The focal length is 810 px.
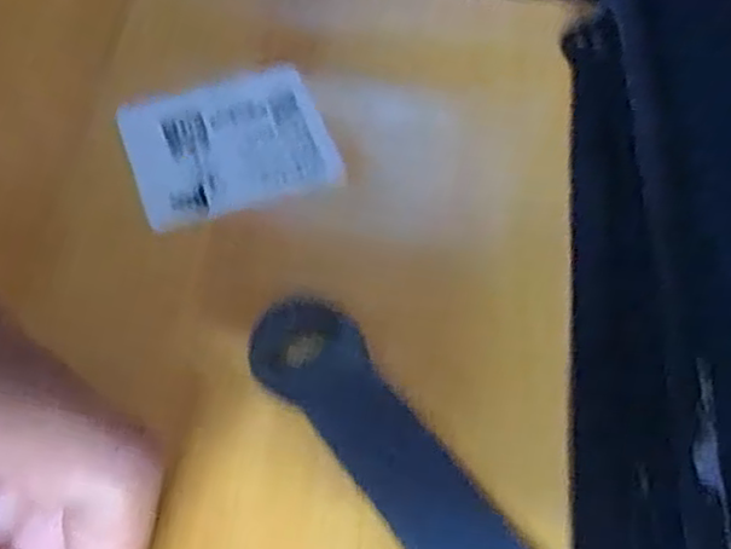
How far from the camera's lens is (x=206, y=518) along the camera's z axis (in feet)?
0.634

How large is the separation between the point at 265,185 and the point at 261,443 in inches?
3.19

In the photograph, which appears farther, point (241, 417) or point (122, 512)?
point (241, 417)

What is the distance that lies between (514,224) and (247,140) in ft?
1.044

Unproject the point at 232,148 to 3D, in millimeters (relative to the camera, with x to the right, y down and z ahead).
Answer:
(-41, -39, 248)

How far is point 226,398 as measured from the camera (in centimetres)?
20.1

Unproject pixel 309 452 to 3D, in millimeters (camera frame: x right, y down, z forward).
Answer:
(-13, 42, 192)

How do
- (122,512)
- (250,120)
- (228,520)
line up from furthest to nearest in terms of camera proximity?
1. (250,120)
2. (228,520)
3. (122,512)

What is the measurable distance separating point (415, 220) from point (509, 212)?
66 millimetres

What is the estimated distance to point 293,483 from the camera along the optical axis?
7.48 inches

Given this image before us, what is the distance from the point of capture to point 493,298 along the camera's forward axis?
57.4 cm

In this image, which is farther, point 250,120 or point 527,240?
point 527,240

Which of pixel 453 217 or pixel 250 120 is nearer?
pixel 250 120

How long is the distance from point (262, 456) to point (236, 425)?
0.035 ft

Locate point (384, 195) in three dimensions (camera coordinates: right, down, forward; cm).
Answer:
(1.3, -5.4, 55.4)

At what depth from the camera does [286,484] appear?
0.190m

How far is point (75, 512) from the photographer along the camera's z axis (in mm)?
140

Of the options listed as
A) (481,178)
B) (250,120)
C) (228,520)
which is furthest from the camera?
(481,178)

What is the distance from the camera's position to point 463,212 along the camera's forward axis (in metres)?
0.545

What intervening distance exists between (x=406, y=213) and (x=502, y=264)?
0.242 feet

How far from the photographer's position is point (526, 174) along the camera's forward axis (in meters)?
0.509

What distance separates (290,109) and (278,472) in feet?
0.388

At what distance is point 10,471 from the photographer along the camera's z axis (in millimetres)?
133
